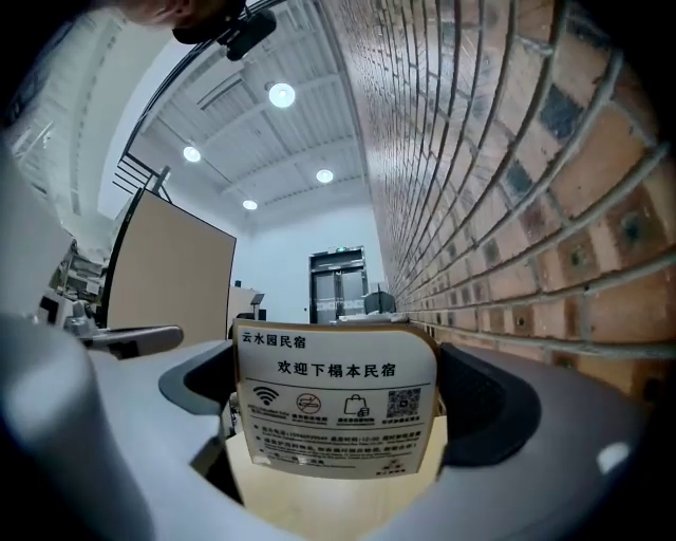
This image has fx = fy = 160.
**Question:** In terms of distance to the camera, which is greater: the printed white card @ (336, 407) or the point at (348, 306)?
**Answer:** the point at (348, 306)

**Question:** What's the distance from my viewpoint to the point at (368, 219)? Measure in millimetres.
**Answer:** approximately 5183 millimetres

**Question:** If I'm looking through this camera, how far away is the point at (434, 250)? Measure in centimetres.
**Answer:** approximately 51.2 centimetres

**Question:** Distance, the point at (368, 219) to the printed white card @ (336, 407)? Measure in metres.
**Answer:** approximately 5.489 metres

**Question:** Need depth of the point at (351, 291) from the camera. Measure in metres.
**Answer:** approximately 4.860 metres

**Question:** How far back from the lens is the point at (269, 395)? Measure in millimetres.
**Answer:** approximately 74 millimetres

